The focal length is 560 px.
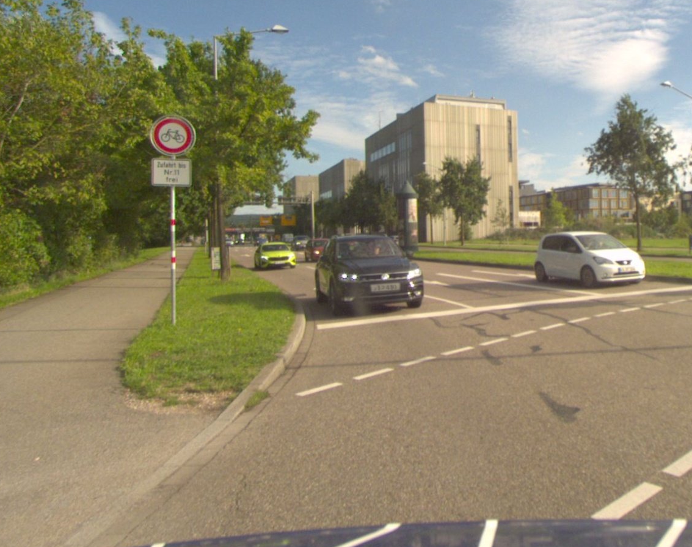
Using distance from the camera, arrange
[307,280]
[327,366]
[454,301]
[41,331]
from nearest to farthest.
[327,366], [41,331], [454,301], [307,280]

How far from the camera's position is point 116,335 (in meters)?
11.0

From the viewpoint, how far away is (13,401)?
7023 millimetres

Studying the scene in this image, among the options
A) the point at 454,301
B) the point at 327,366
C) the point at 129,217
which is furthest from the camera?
the point at 129,217

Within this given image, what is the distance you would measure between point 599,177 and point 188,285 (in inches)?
1206

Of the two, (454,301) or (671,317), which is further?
(454,301)

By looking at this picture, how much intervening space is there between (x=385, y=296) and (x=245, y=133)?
9.31 metres

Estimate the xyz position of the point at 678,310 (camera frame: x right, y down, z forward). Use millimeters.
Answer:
(6414, 756, 9546)

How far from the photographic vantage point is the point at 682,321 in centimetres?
847

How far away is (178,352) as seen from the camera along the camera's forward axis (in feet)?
29.5

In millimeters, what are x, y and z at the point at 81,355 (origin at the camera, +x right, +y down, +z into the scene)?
(-3561, 1139, 9388)

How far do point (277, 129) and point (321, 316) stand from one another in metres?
6.48

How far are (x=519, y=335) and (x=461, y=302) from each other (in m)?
4.49

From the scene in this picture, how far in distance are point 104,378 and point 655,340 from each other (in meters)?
7.25

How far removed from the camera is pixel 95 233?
26195mm

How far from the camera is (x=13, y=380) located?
8.02 metres

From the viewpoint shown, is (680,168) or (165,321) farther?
(680,168)

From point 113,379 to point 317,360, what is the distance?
2.41 m

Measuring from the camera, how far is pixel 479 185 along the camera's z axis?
208 feet

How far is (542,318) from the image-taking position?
10039mm

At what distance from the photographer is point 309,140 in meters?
17.8

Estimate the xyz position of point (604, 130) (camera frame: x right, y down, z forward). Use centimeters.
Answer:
(1689, -930, 3290)

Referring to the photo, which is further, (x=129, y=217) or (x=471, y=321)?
(x=129, y=217)
